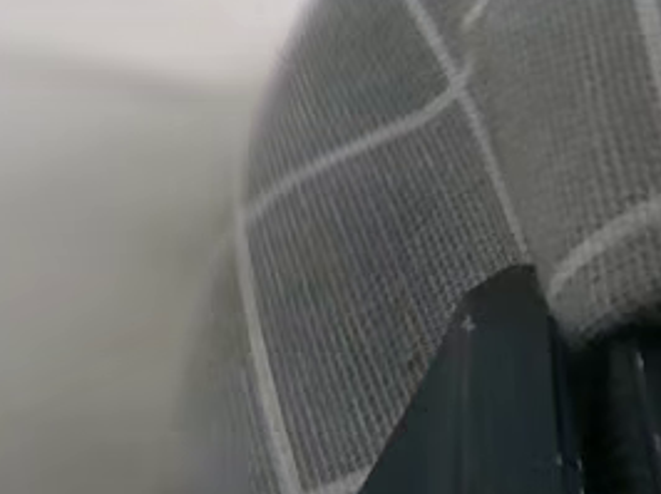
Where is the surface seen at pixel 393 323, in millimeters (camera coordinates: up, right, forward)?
(-8, 7, 104)

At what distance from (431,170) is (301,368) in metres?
0.026

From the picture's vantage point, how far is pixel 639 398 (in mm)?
67

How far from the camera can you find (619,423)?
2.65 inches

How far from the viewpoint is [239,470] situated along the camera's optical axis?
111mm

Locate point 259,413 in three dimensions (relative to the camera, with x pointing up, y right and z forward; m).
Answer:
(-0.018, -0.008, 0.110)

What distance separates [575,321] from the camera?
3.06 inches

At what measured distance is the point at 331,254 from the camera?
115mm

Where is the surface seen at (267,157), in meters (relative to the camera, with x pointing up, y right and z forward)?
(0.012, -0.008, 0.132)

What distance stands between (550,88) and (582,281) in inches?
0.93

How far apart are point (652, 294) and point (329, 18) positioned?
0.075 meters

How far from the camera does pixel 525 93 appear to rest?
9.7 cm

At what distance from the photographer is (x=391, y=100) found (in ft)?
0.389

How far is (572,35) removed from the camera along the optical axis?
3.66 inches

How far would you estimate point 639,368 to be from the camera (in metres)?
0.069
